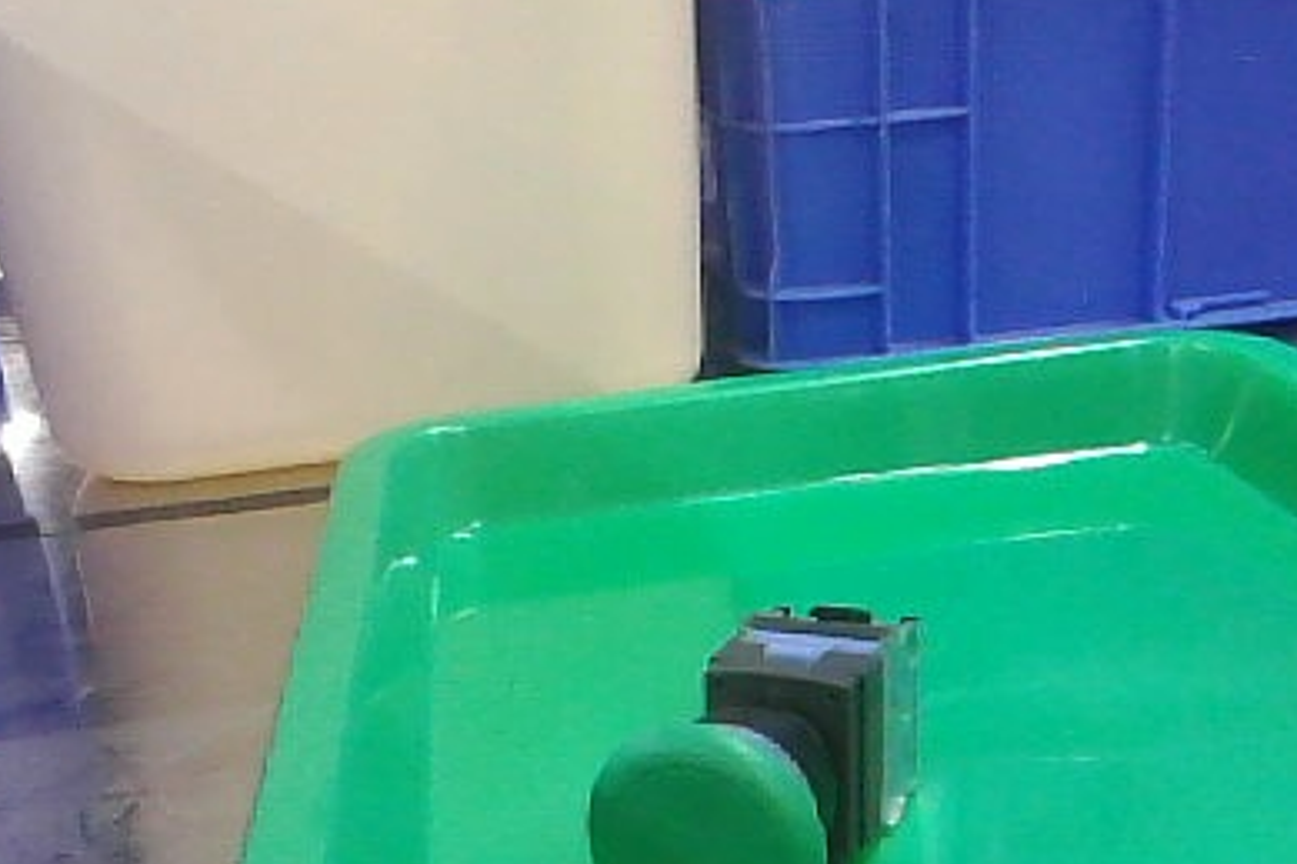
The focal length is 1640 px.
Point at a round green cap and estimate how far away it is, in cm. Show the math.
Pixel: (701, 818)
Edge pixels: (591, 827), (821, 827)
Size in pixels = 821 - 591 = 230 px
Real size ≈ 3.6 cm
Depth = focal length · real size / size in pixels = 1640 · 3.6 / 230 = 25.7 cm
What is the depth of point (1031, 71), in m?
0.539
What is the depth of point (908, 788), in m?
0.300
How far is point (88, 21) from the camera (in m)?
0.474
